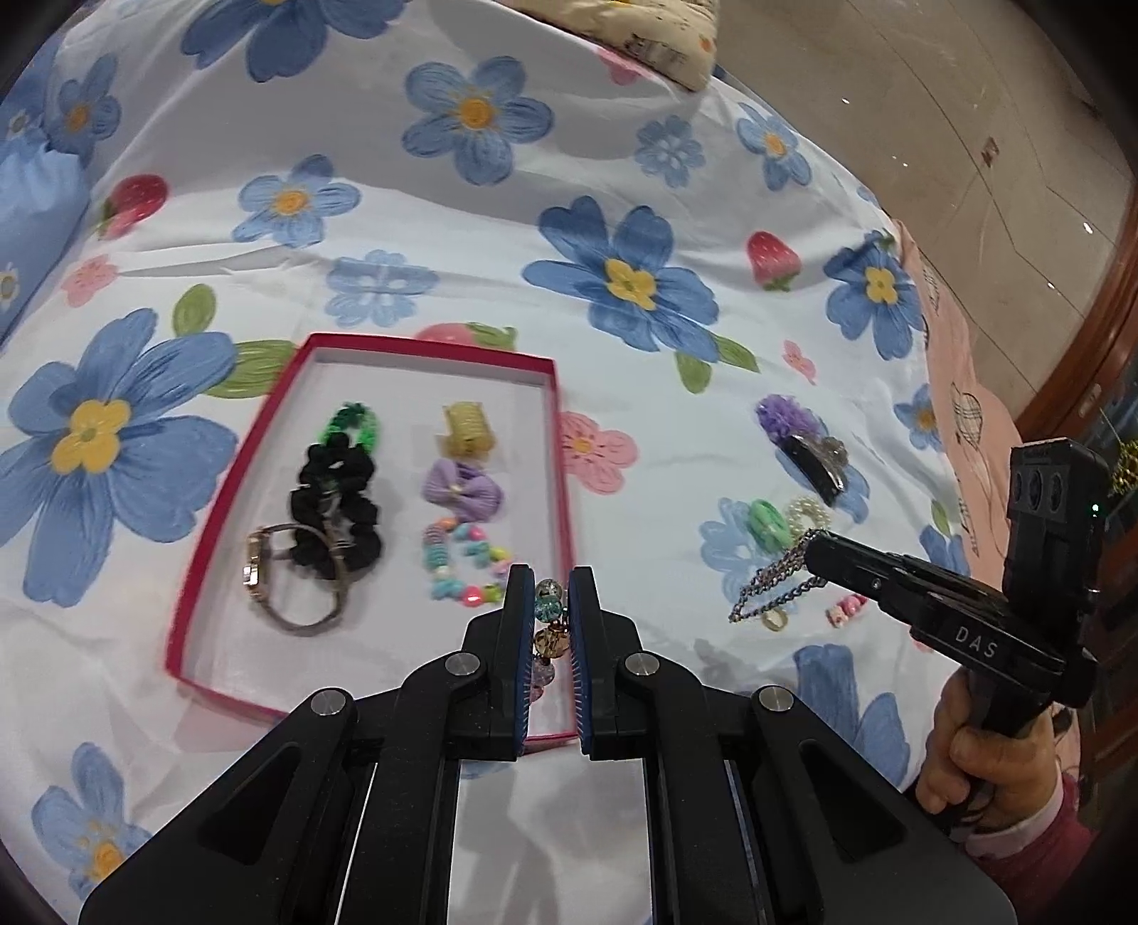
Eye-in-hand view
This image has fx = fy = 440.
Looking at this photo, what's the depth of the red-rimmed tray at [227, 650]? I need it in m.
Depth: 0.172 m.
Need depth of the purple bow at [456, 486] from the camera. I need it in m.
I'd say 0.271 m.
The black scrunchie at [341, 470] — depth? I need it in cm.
23.5 cm from the camera.
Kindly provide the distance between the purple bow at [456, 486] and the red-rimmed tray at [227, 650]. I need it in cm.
It comes to 17.3 cm.
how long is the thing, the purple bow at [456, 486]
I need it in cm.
It's 5.1 cm long.
